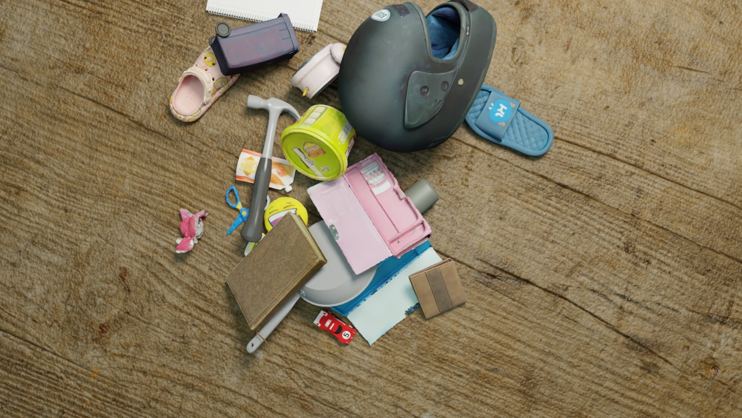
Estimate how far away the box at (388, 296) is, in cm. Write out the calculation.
Edge pixels: (355, 328), (440, 258)
True size across the line of sight ≈ 23.5 cm
Size in the image = sqrt((440 - 355)^2 + (328 - 258)^2) = 110 px
Focal length ≈ 530 px
Depth = focal length * true size / size in the image = 530 * 23.5 / 110 = 113.2 cm
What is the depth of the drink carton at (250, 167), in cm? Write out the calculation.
Edge pixels: (237, 163), (294, 177)
True size across the line of sight ≈ 12.7 cm
Size in the image = sqrt((294 - 237)^2 + (177 - 163)^2) = 59 px
Depth = focal length * true size / size in the image = 530 * 12.7 / 59 = 114.1 cm
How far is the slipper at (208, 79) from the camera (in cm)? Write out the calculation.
Edge pixels: (218, 64), (171, 113)
True size across the line of sight ≈ 14.5 cm
Size in the image = sqrt((218 - 171)^2 + (113 - 64)^2) = 68 px
Depth = focal length * true size / size in the image = 530 * 14.5 / 68 = 113.0 cm
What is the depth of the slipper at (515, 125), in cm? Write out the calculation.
Edge pixels: (472, 104), (551, 146)
True size across the line of sight ≈ 18.8 cm
Size in the image = sqrt((551 - 472)^2 + (146 - 104)^2) = 89 px
Depth = focal length * true size / size in the image = 530 * 18.8 / 89 = 112.0 cm
